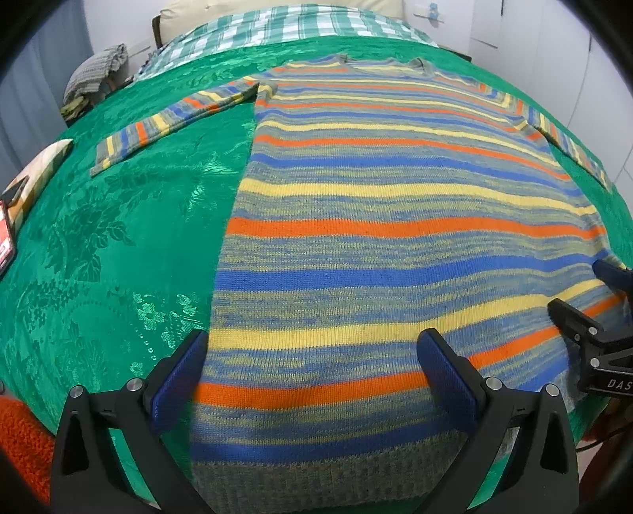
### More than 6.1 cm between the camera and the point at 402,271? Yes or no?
Yes.

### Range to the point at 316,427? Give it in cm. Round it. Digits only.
8

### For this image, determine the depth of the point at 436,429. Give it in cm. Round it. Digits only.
7

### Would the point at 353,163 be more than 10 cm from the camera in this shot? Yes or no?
Yes.

